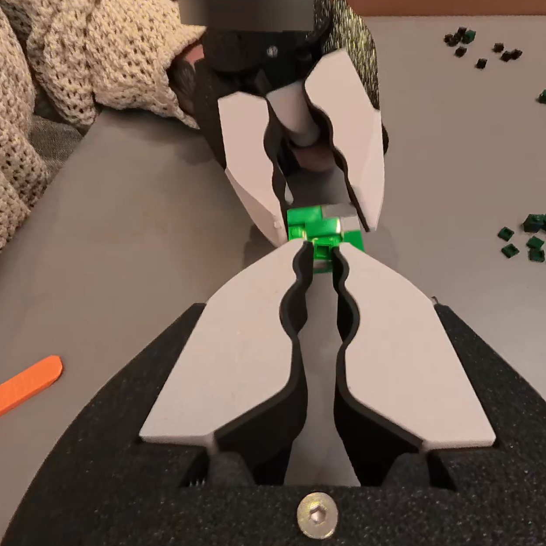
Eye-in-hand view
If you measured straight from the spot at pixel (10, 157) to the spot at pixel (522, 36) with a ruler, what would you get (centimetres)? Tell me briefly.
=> Looks like 47.3 cm.
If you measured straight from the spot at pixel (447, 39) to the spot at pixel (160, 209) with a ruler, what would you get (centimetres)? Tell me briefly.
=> Looks like 32.9 cm.
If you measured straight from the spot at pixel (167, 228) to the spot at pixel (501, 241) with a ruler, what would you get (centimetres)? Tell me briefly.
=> Looks like 23.8 cm.
